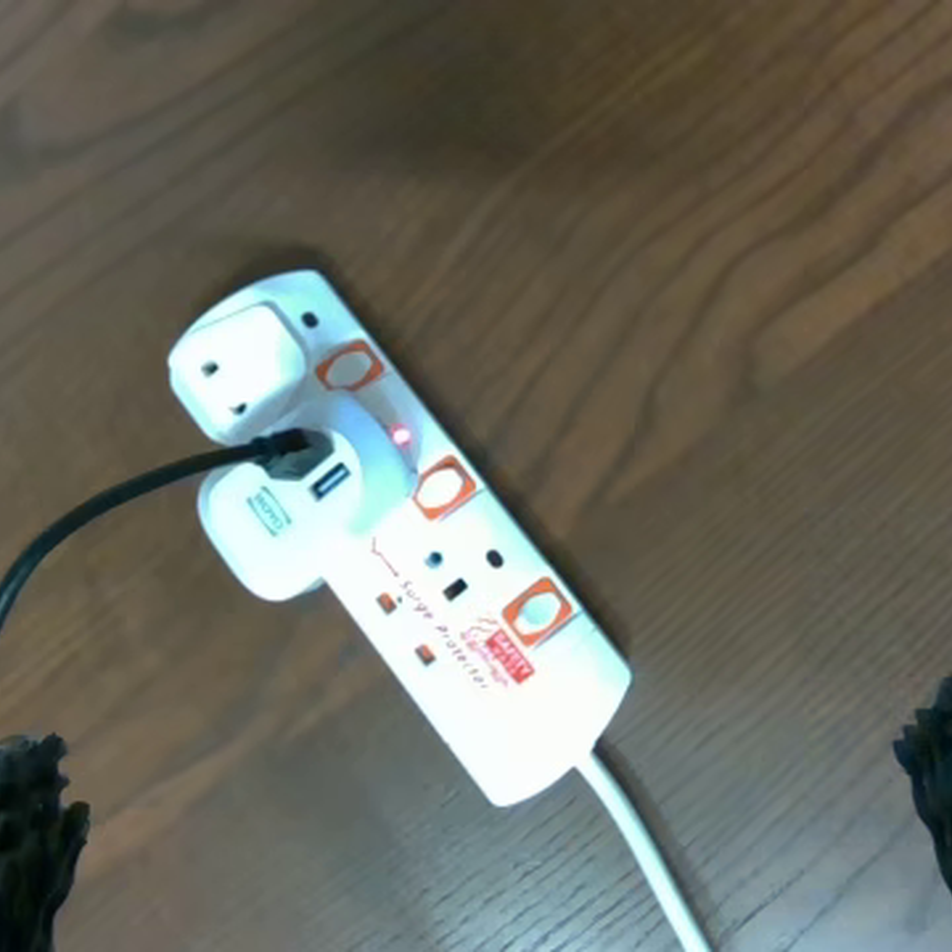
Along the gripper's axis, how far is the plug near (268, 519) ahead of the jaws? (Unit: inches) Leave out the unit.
6.8

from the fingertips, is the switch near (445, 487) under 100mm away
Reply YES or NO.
NO

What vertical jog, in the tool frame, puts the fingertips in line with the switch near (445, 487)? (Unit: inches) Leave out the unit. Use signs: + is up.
-2.4

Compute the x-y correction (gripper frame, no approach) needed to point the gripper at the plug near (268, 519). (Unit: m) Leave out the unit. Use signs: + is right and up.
(-0.062, -0.058)

